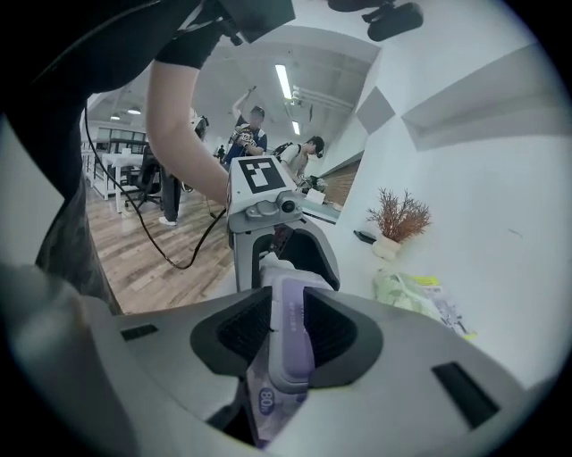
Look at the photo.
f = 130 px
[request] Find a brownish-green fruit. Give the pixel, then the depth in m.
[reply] I can't tell, because I don't see any brownish-green fruit.
